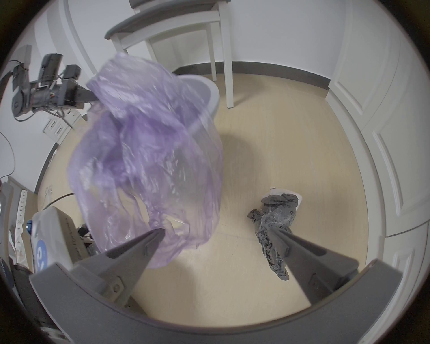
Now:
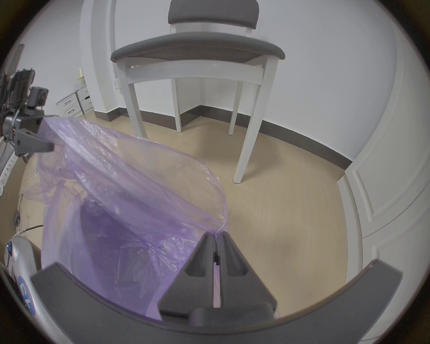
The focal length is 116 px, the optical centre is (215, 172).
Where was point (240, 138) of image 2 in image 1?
[224, 81]
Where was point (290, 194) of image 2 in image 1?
[281, 107]
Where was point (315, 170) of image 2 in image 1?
[301, 91]
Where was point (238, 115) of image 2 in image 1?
[216, 63]
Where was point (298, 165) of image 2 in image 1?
[283, 89]
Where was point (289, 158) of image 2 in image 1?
[274, 86]
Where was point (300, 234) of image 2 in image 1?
[299, 132]
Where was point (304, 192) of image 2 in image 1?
[294, 105]
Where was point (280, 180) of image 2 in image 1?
[268, 99]
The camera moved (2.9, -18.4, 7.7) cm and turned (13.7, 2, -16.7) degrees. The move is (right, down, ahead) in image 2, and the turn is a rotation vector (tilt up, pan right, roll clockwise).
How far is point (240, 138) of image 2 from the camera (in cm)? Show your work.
Same point in image 1: (224, 81)
Lens distortion: too large to triangulate
Depth by eye ≈ 69.2 cm
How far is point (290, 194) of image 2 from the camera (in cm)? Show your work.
Same point in image 1: (281, 107)
Lens distortion: too large to triangulate
Depth by eye ≈ 43.8 cm
